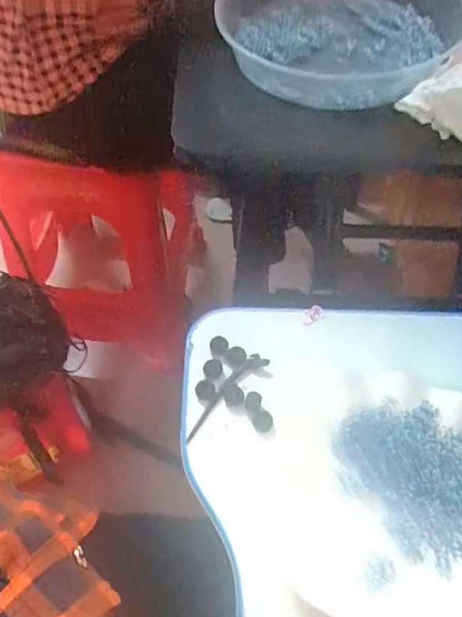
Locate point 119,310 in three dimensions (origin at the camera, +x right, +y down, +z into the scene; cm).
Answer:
(-22.6, 0.5, 109.9)

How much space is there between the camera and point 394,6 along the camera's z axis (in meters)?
0.590

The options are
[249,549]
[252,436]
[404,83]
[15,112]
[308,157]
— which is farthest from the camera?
[15,112]

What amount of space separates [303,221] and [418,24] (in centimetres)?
23.3

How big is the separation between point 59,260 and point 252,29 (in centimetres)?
95.8

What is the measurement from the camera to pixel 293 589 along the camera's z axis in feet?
1.149

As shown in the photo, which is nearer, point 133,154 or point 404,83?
point 404,83

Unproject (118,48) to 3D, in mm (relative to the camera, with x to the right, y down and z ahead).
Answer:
(-157, -362, 771)

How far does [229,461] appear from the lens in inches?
15.78

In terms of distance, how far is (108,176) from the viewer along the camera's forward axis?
865 mm

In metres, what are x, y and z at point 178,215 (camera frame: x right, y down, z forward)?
(-0.121, -0.213, 1.255)

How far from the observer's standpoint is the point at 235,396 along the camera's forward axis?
16.94 inches

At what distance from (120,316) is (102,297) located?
0.056 meters

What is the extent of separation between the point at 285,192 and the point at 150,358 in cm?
61.2

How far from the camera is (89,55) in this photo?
75.6 cm

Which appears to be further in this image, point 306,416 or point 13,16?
point 13,16

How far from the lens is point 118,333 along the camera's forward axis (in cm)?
111.8

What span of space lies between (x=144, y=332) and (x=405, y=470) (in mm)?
806

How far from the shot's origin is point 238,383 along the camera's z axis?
1.440 feet

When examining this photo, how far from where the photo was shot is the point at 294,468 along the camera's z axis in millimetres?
399

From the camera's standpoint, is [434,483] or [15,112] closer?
[434,483]

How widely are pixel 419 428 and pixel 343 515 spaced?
0.285 feet

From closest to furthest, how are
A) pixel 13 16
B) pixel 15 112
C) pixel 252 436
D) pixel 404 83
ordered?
1. pixel 252 436
2. pixel 404 83
3. pixel 13 16
4. pixel 15 112
